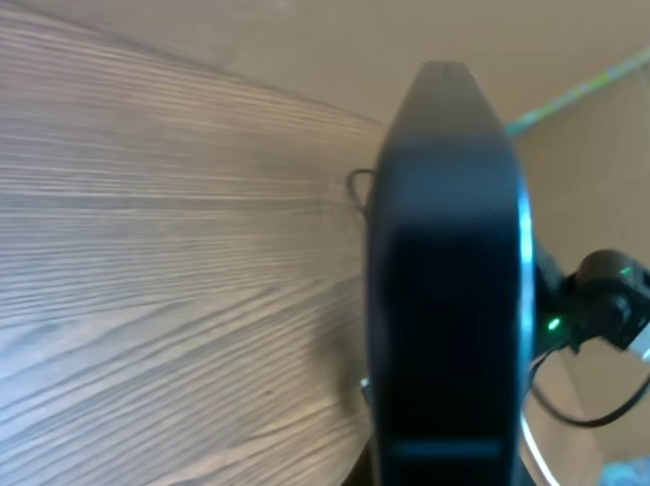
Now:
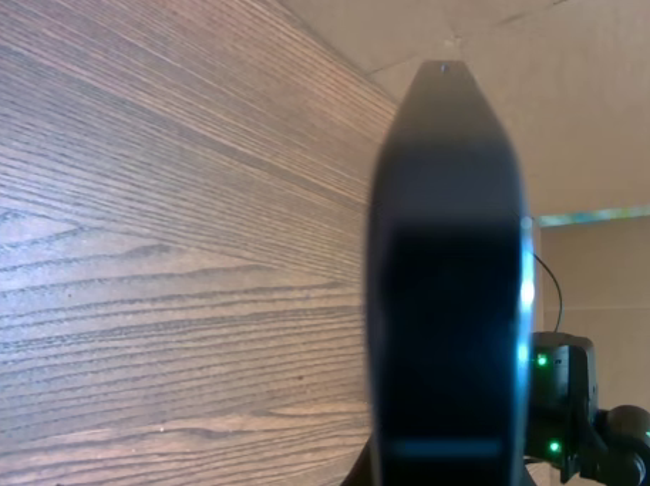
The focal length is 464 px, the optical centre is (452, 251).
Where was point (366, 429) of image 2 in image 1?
[357, 416]
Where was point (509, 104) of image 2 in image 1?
[379, 43]
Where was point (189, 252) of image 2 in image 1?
[85, 320]
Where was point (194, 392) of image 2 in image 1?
[153, 452]
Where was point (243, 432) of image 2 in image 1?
[228, 467]
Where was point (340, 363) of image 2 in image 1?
[308, 361]
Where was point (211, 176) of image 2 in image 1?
[75, 236]
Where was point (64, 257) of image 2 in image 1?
out of view
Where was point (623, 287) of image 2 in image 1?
[572, 181]
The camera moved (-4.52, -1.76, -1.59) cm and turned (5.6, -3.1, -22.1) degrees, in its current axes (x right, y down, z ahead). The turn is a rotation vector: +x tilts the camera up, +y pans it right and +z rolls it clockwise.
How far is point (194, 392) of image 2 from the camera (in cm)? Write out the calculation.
Same point in image 1: (153, 452)
Lens distortion: small
Corrected for the turn = (153, 452) rotated by (-5.6, 3.1, 22.1) degrees = (116, 373)
Parallax in x = 116 - 194 = -78 px
Pixels from centre = 116 - 452 = -336 px
Depth = (focal length * move right - pixels from centre * move ahead) / parallax = (464 * (-4.52) - (-336) * (-1.59)) / (-78) = (-2097.28 - 534.24) / (-78) = -2631.52 / (-78) = 33.7 cm
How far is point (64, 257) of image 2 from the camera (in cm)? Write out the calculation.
Same point in image 1: out of view, so can't triangulate
Depth by eye: about 26.7 cm
